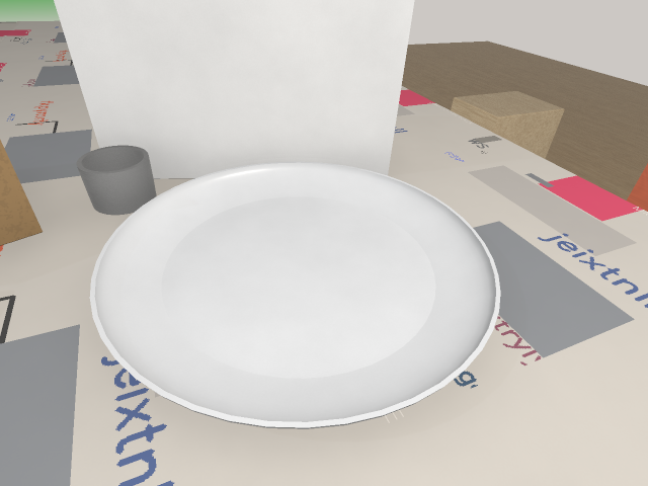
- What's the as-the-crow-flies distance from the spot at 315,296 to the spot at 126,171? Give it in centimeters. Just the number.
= 16.3
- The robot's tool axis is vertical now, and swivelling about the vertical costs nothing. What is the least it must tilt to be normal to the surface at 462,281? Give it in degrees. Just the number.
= 20
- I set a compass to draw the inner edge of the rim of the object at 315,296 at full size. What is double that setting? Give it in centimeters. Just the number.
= 22.9
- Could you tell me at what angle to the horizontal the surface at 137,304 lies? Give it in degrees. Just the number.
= 18
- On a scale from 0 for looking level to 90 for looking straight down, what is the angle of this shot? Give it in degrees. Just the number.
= 37
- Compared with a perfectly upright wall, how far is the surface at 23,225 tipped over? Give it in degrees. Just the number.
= 0
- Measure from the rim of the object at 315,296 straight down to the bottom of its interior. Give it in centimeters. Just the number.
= 1.5
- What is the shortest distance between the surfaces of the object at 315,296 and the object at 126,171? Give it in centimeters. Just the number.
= 2.0
